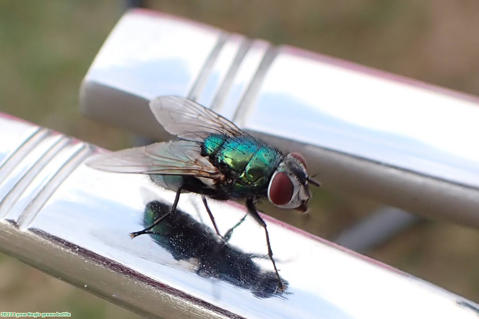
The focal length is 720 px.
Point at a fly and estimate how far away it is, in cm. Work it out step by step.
Position in the image: (213, 163)
Edges: (94, 157), (309, 193)
Size in pixels = sqrt((309 - 94)**2 + (193 - 157)**2) = 218 px
True size ~ 1.1 cm
Depth = focal length * true size / size in pixels = 720 * 1.1 / 218 = 3.6 cm
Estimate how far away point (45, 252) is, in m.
0.032
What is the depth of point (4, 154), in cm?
3.4
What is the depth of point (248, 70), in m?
0.038
